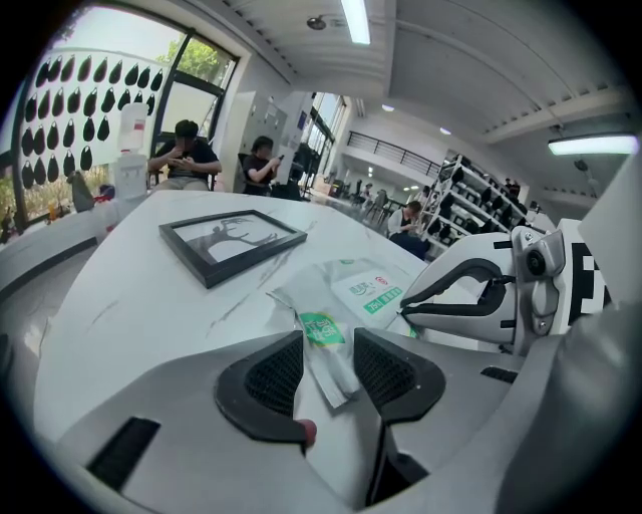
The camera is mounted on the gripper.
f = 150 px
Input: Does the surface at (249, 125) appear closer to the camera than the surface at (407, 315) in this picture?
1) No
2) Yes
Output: 1
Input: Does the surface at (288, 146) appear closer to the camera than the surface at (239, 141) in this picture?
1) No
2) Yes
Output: 1
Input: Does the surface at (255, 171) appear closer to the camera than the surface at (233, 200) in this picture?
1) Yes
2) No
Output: 2
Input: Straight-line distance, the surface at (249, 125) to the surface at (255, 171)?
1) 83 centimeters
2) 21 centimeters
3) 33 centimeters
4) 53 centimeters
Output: 1
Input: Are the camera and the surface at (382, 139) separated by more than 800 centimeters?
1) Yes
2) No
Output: 2
